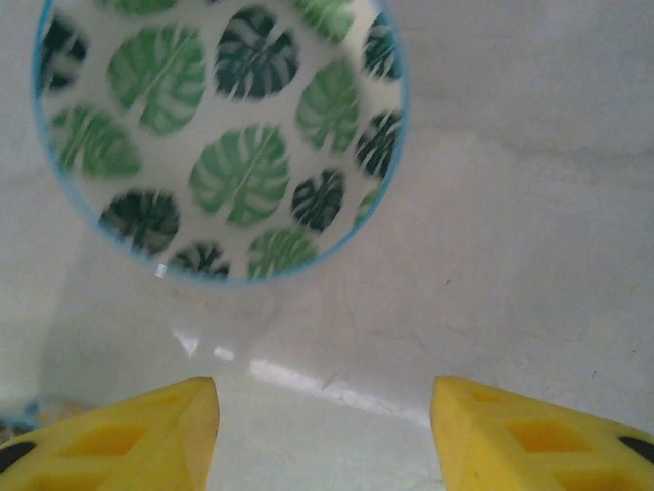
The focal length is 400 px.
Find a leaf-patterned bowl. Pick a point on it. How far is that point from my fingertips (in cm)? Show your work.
Where the fingertips would meet: at (324, 398), depth ~ 9.3 cm
Leaf-patterned bowl: at (223, 133), depth ~ 17.7 cm
Forward = object depth - fingertip depth = 17.7 - 9.3 = 8.4 cm
Right of the fingertips ~ -4.4 cm
Down from the fingertips ~ -8.5 cm
Straight-line distance = sqrt(forward**2 + right**2 + down**2) = sqrt(8.4**2 + (-4.4)**2 + (-8.5)**2) = 12.7 cm
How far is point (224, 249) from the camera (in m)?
0.158
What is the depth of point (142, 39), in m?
0.151
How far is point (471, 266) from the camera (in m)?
0.221
